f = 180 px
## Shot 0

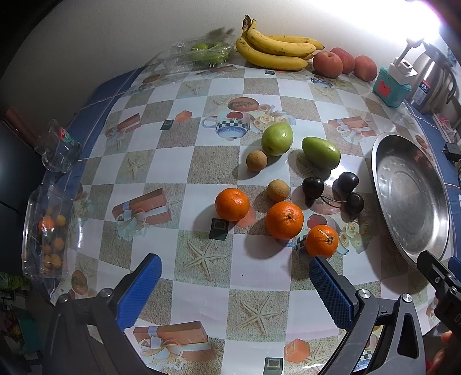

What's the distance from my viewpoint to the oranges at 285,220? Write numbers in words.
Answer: One hundred sixty-seven millimetres.
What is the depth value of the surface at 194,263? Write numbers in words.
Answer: One hundred ninety-one millimetres.
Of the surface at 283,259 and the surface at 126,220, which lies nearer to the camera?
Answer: The surface at 283,259.
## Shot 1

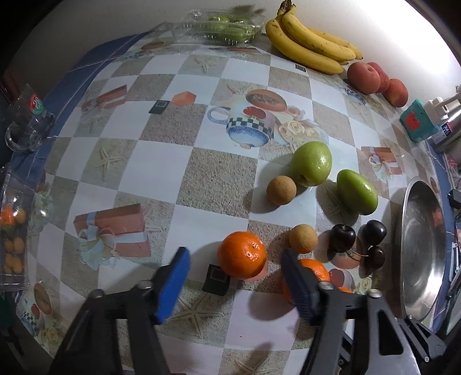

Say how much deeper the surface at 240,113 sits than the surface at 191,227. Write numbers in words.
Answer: Thirty-seven millimetres.
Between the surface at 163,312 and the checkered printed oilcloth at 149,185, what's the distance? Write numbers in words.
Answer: One hundred twenty-four millimetres.
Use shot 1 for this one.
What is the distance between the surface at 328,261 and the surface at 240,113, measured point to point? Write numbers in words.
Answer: One hundred eighty-six millimetres.
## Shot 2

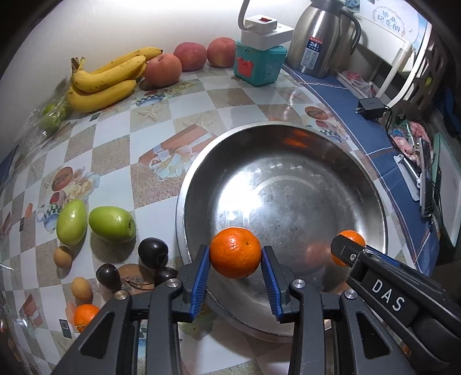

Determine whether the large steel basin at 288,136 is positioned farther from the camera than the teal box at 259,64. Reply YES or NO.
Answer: NO.
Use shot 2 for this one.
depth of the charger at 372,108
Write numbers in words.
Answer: Two hundred seventy-four millimetres.
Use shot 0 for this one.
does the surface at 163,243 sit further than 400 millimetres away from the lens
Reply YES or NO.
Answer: NO.
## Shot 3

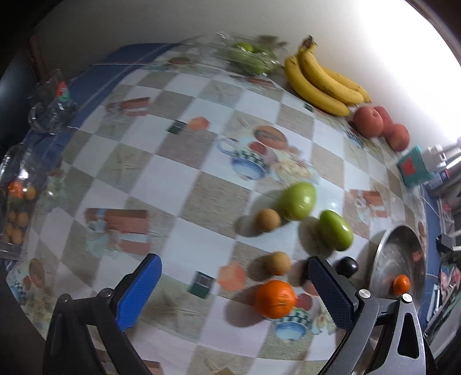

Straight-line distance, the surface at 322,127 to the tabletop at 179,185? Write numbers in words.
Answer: Two hundred sixty-four millimetres.
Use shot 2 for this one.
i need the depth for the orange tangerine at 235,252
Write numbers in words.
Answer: One hundred six millimetres.
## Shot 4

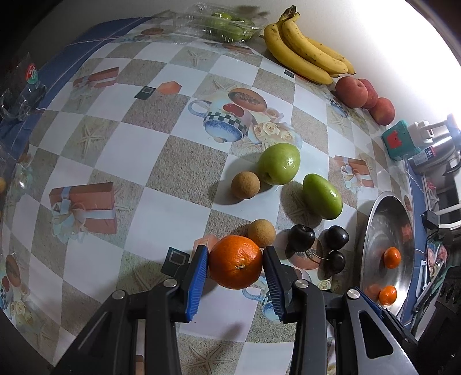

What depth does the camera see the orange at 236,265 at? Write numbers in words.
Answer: One hundred nine millimetres.
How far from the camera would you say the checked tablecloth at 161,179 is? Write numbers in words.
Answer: One hundred fifty-seven millimetres.
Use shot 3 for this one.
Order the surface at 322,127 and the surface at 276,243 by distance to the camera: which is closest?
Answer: The surface at 276,243.
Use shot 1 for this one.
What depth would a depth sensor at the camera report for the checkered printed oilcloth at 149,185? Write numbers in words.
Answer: One hundred fifty-six millimetres.
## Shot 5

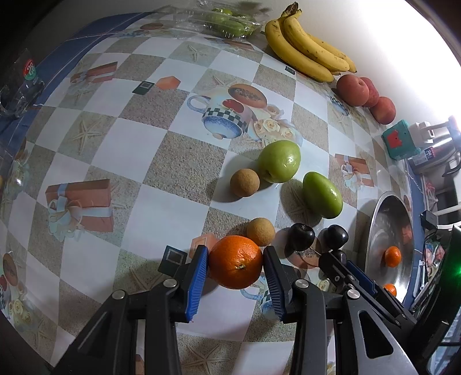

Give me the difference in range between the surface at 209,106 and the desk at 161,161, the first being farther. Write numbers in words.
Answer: Twenty-six millimetres.
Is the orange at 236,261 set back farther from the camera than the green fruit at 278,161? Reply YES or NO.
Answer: NO.
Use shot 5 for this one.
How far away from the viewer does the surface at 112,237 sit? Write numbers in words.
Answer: One hundred twenty-nine millimetres.
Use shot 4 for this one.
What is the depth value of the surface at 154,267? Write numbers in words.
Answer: One hundred thirty-seven millimetres.
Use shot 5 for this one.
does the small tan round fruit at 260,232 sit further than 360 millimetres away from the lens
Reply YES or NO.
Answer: NO.
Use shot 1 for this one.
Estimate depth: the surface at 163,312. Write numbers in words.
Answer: Sixty-four millimetres.
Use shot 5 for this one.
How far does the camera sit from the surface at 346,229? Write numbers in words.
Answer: Two hundred one millimetres.
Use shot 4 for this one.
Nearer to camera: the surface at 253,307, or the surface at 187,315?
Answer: The surface at 187,315.
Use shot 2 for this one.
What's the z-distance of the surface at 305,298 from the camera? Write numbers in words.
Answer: Sixty-five millimetres.
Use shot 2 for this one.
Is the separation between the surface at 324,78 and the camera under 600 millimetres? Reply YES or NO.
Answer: YES.
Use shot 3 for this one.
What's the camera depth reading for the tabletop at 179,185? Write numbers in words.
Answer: One hundred ninety-six millimetres.
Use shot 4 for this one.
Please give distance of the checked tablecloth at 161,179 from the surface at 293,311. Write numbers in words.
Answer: One hundred fifty millimetres.
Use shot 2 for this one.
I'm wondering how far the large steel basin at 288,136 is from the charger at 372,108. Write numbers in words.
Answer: Two hundred ninety-five millimetres.
